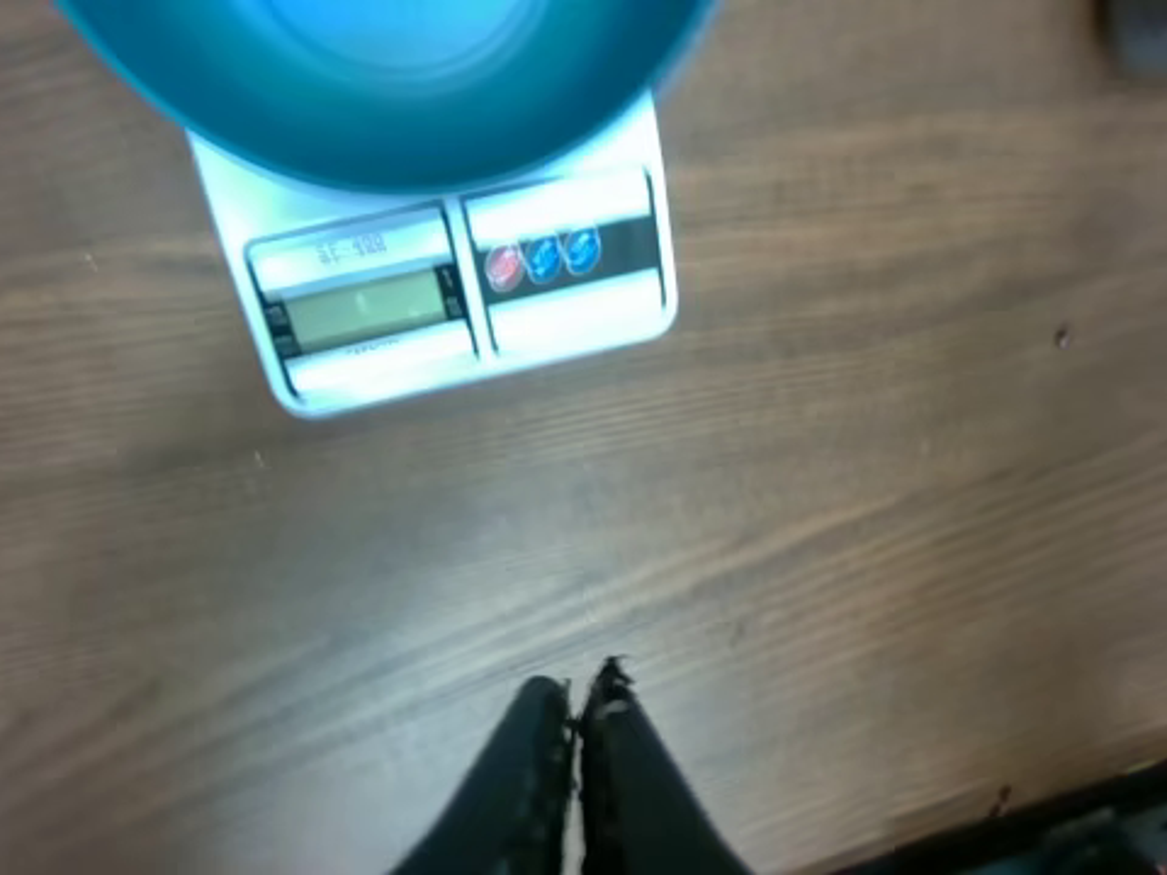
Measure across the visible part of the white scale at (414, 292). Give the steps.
Physical size ~ 15.2 cm
Edges: (233, 279), (668, 234)
Apparent size = sqrt((668 - 233)**2 + (279 - 234)**2) = 437 px
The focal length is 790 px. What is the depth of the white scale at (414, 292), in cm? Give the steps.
Distance from the camera = focal length * physical size / apparent size = 790 * 15.2 / 437 = 27.5 cm
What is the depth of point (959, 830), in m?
0.43
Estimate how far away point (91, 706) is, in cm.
30.7
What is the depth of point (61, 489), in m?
0.28
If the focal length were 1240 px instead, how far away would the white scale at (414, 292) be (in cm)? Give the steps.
Distance from the camera = focal length * physical size / apparent size = 1240 * 15.2 / 437 = 43.1 cm
